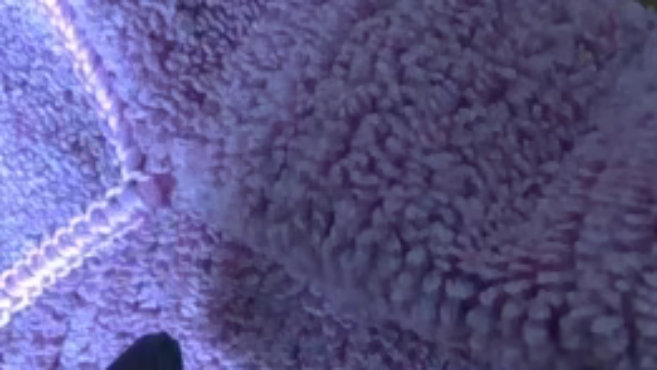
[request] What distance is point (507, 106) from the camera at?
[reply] Close to 8.6 cm.
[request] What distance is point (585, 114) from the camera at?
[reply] Close to 8.6 cm.
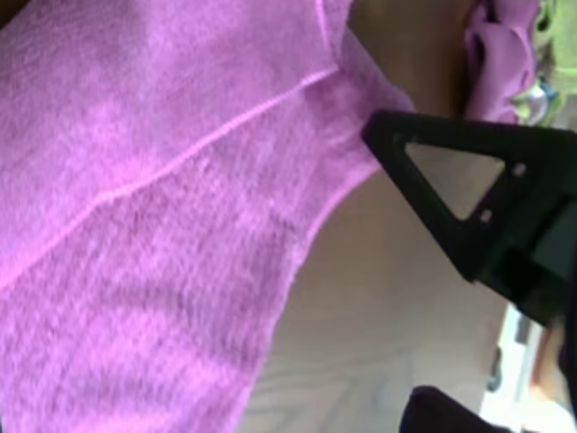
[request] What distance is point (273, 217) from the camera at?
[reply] Close to 31.2 cm.
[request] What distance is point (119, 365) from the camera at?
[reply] Close to 24.1 cm.
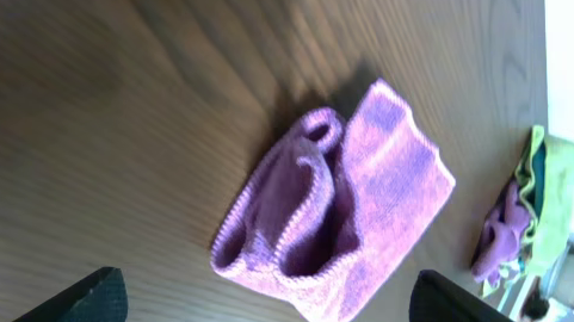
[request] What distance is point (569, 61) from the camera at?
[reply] Close to 56.7 cm.
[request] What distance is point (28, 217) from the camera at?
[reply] Close to 12.8 cm.
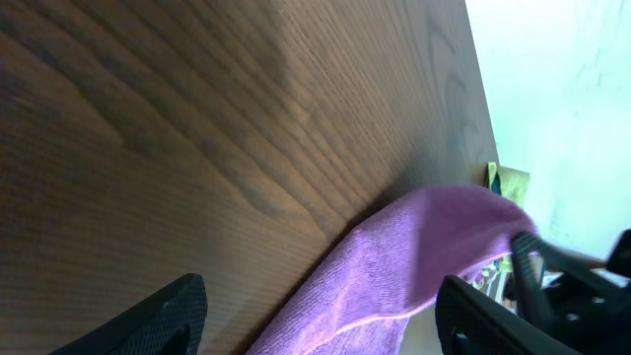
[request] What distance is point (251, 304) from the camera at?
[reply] Close to 19.6 cm.
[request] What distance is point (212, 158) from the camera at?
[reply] Close to 15.8 cm.
